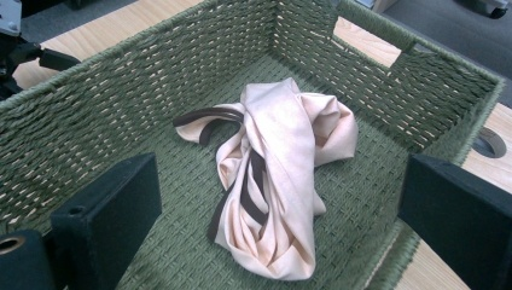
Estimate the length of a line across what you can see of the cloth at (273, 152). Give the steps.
Actual span ≈ 20.5 cm
Endpoints: (252, 85), (312, 272)
Span in the image = sqrt((312 - 252)^2 + (272 - 85)^2) = 196 px
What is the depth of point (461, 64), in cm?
23.6
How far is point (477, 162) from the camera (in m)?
0.320
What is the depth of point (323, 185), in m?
0.286
